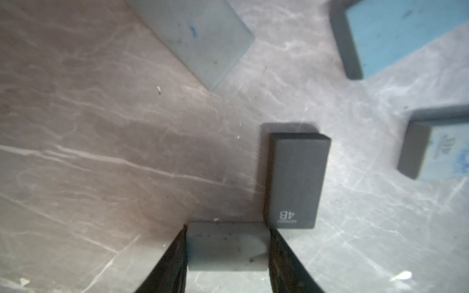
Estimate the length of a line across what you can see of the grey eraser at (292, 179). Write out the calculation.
Physical size ≈ 2.5 cm
Edges: (267, 178), (322, 182)
Size in the image = sqrt((322 - 267)^2 + (182 - 178)^2) = 55 px
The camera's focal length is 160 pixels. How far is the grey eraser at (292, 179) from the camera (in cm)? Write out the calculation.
Distance = focal length * physical size / size in the image = 160 * 2.5 / 55 = 7.3 cm
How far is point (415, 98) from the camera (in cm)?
7.3
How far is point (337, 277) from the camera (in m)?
0.107
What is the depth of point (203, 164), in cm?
8.3
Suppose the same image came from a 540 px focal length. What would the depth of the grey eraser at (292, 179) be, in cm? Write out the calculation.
Distance = focal length * physical size / size in the image = 540 * 2.5 / 55 = 24.5 cm
